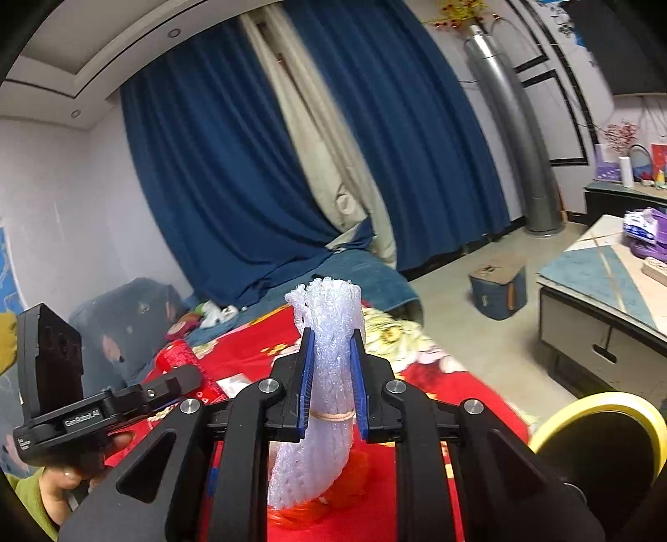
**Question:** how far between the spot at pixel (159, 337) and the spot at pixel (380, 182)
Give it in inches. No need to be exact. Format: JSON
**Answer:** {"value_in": 76}

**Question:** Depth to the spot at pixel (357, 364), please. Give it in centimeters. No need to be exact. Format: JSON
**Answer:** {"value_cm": 9}

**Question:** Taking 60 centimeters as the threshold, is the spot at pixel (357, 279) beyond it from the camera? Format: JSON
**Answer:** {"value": true}

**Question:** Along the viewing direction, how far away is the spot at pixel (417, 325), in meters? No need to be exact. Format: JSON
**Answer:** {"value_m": 0.44}

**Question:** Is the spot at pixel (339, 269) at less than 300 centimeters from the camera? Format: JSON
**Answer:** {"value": true}

